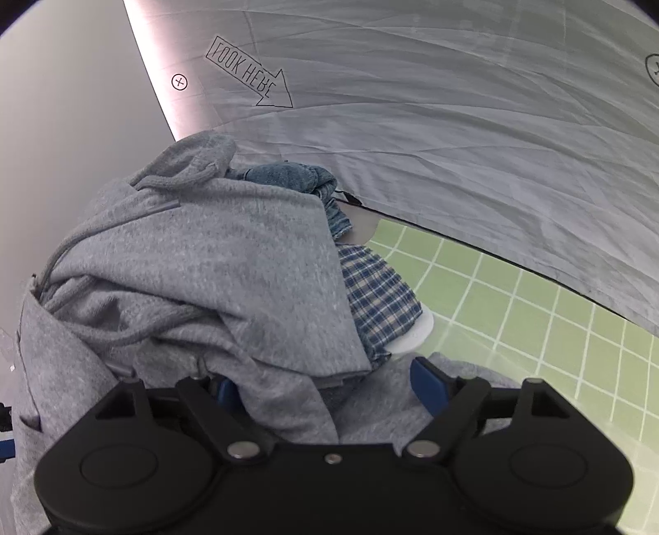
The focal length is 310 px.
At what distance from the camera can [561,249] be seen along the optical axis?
0.212 meters

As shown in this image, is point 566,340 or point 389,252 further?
point 389,252

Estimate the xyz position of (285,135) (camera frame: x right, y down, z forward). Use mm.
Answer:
(-62, -184, 341)

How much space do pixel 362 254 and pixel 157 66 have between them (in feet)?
1.381

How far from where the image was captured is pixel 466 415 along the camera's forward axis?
6.8 centimetres

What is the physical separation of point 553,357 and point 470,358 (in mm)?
69

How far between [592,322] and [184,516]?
0.933ft

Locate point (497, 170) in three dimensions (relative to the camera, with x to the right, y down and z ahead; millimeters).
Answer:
(139, -100, 226)

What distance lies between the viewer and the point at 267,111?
32.8cm

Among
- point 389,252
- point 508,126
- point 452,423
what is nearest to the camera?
point 452,423

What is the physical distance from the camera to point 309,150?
33.3cm

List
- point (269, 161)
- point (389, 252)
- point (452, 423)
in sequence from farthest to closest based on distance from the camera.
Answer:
1. point (269, 161)
2. point (389, 252)
3. point (452, 423)

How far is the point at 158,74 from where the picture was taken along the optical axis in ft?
1.046

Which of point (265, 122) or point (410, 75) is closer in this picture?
point (410, 75)

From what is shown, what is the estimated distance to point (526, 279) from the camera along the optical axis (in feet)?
0.745

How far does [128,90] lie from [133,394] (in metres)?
0.421

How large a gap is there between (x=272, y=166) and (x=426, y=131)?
0.142 meters

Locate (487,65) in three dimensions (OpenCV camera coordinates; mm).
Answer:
(117, -172, 172)

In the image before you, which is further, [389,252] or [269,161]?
[269,161]

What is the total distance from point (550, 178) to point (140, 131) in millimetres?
481

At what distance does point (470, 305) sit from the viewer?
22.4 cm

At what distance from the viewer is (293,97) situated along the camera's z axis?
0.976 ft

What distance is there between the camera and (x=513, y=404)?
0.075 m
